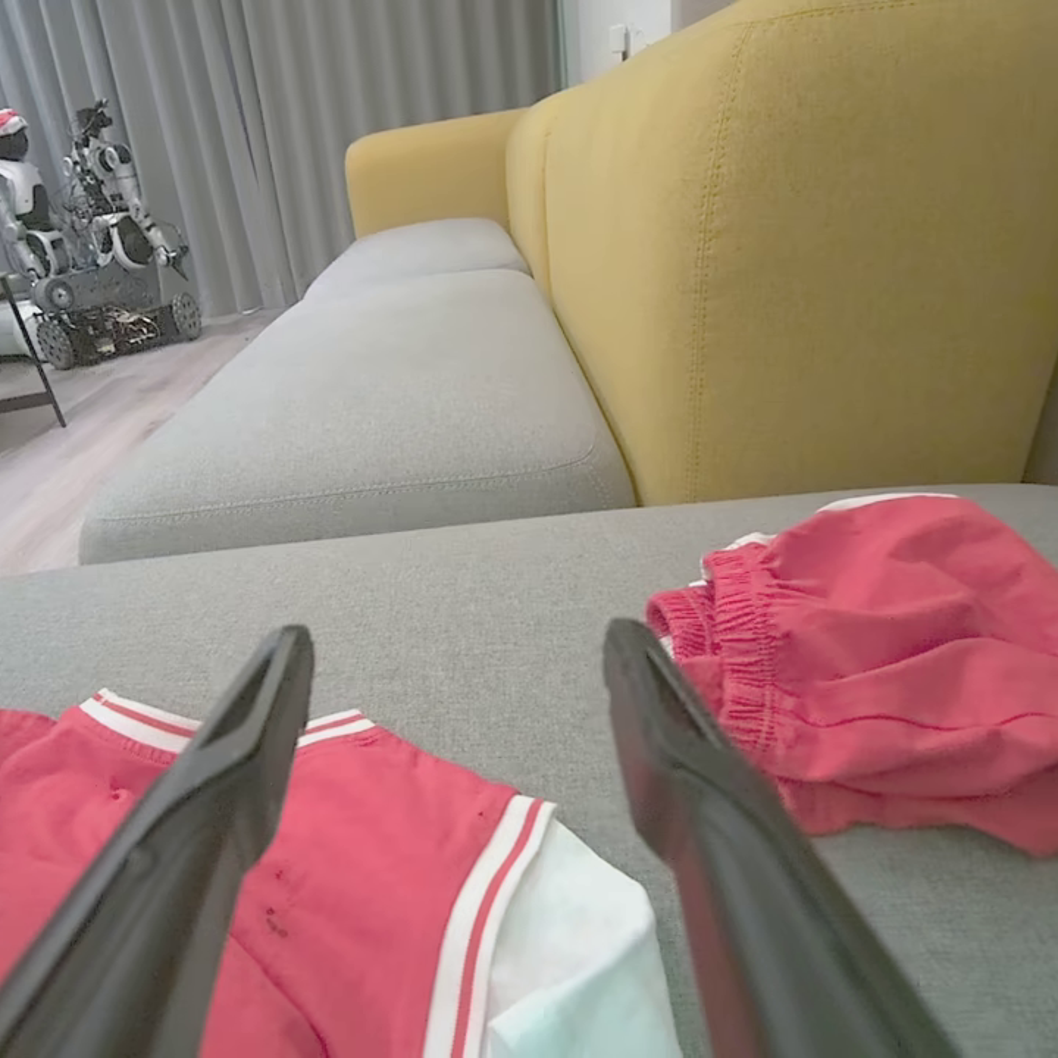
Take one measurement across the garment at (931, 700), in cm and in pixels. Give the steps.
Actual size ≈ 14.9 cm
Endpoints: (795, 526), (1051, 852)
Apparent size = √((1051 − 795)² + (852 − 526)²) = 415 px
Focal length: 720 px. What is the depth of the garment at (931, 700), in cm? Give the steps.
Depth = focal length × actual size ÷ apparent size = 720 × 14.9 ÷ 415 = 25.9 cm
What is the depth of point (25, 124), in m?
3.181
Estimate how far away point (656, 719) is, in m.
0.088
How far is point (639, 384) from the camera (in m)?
0.685
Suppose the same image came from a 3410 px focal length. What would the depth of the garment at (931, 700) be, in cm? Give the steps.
Depth = focal length × actual size ÷ apparent size = 3410 × 14.9 ÷ 415 = 122.4 cm
